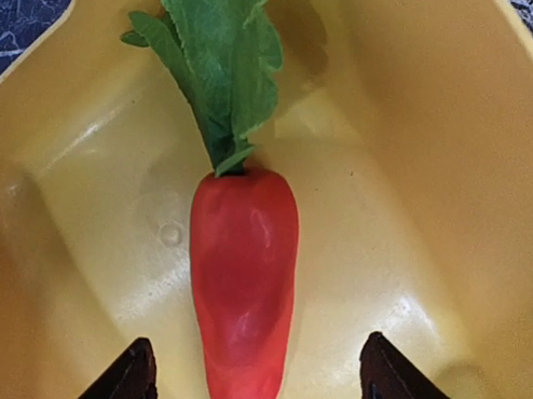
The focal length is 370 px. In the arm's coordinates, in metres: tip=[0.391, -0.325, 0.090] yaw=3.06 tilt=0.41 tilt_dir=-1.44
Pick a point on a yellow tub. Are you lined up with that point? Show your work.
Yellow tub: pixel (57, 146)
Spot straight below the gripper: (267, 309)
Gap right in the image ≈ -0.105 m
Gap up in the image ≈ 0.061 m
Image right, in the arm's axes = (cos(yaw), sin(yaw)) = (cos(3.06), sin(3.06)) = (-0.997, 0.082)
Image up, in the arm's axes = (-sin(yaw), cos(yaw)) = (-0.082, -0.997)
Move = gap right × image right + gap up × image up = -0.105 × (-0.997, 0.082) + 0.061 × (-0.082, -0.997) = (0.100, -0.069) m
New position = tip + move = (0.391, -0.325) + (0.100, -0.069) = (0.491, -0.394) m
Length of the move = √(0.100² + (-0.069)²) = 0.121 m
Lined up (within 0.02 m)? 0.121 ≥ 0.02, so no
